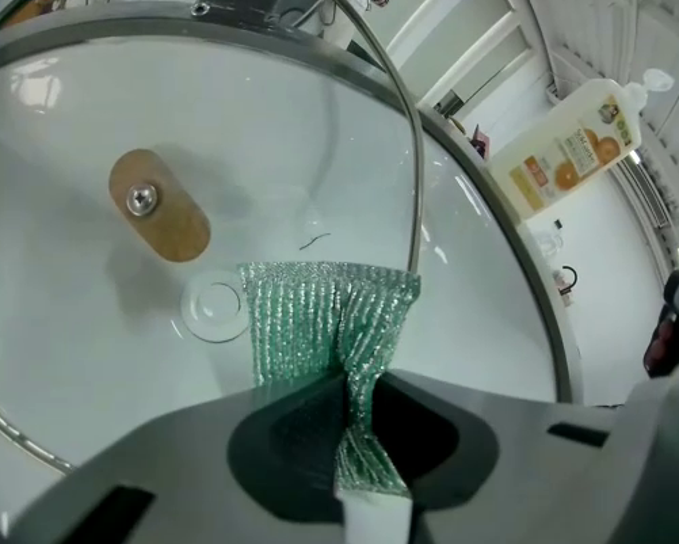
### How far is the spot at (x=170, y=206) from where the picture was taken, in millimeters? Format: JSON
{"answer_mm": 80}

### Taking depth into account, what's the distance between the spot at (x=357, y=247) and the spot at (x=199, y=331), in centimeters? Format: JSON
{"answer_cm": 16.8}

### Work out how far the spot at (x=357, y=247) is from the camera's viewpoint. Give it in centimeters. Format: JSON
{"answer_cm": 22.2}

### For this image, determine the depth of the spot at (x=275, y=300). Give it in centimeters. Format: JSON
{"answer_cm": 9.6}

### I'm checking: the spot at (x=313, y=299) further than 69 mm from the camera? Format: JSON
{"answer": true}

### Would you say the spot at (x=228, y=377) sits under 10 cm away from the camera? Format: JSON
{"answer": false}

